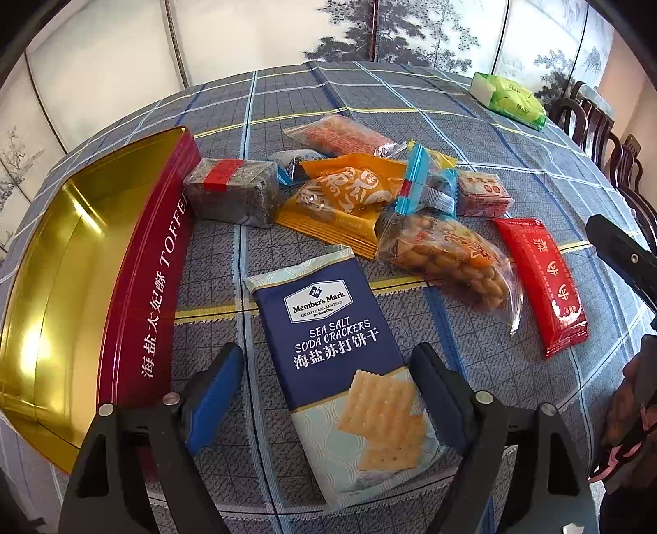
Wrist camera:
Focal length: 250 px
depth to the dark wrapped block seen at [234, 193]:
136 mm
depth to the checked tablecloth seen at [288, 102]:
269 mm
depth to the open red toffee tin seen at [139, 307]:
96 mm
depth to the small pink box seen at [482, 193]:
147 mm
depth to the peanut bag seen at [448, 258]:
122 mm
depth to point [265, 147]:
209 mm
